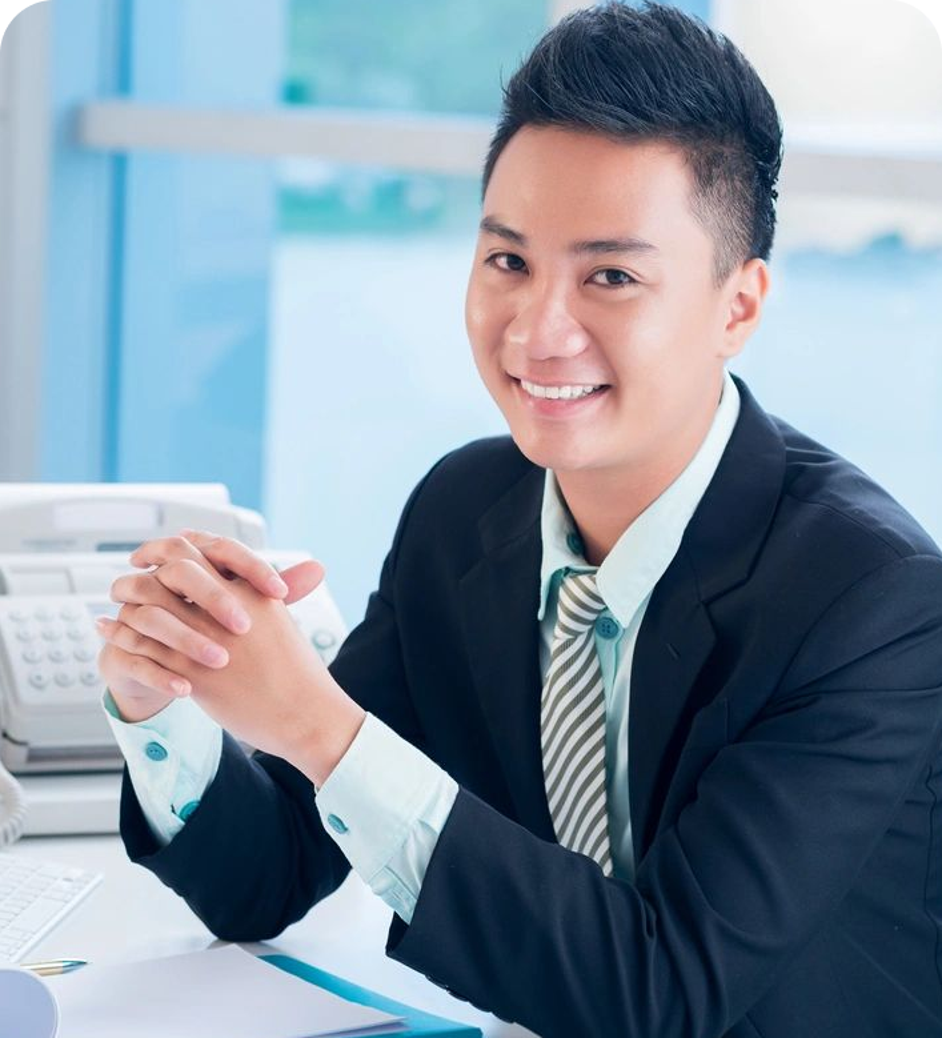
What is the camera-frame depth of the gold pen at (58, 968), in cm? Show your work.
Edges: (24, 970), (87, 963)
Actual size across the view: about 3.5 cm
Size in the image = sqrt((87 - 24)^2 + (970 - 963)^2) = 63 px
Focal length: about 3240 px
Depth = focal length * actual size / size in the image = 3240 * 3.5 / 63 = 180.0 cm
